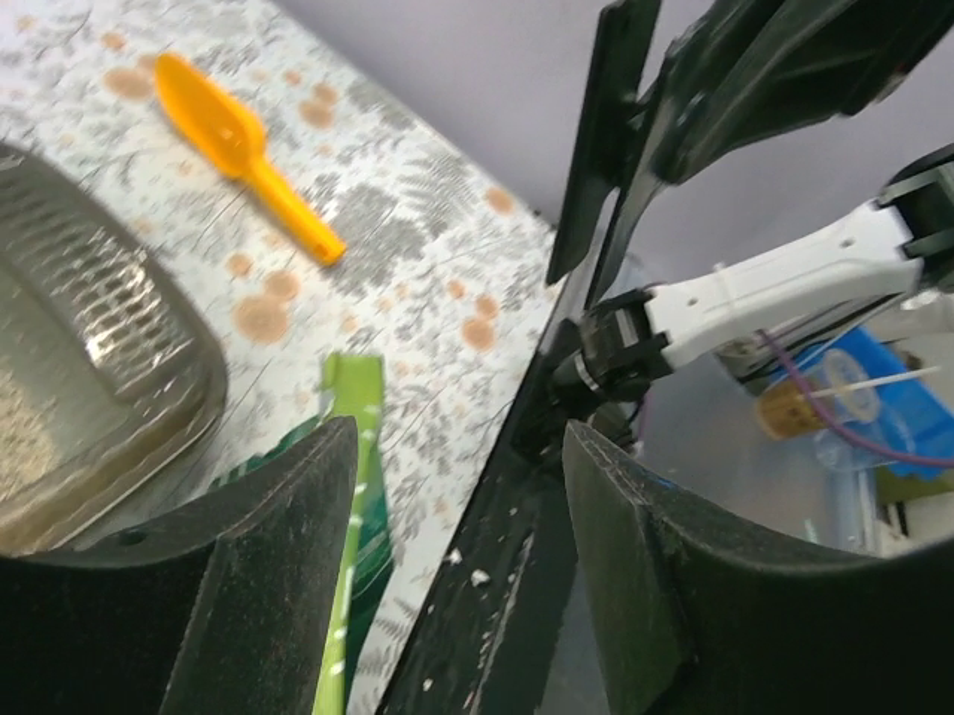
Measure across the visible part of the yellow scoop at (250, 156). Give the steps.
True size ≈ 22.6 cm
Endpoints: (157, 63), (343, 249)
Size in pixels = √((343 − 157)² + (249 − 63)²) = 263 px
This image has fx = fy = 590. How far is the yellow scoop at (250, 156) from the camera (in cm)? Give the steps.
Distance from the camera = focal length × true size / size in pixels = 590 × 22.6 / 263 = 50.7 cm
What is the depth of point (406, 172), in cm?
67.5
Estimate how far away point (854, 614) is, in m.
0.043
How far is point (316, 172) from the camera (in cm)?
60.4
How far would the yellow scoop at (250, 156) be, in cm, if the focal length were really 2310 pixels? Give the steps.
Distance from the camera = focal length × true size / size in pixels = 2310 × 22.6 / 263 = 198.5 cm
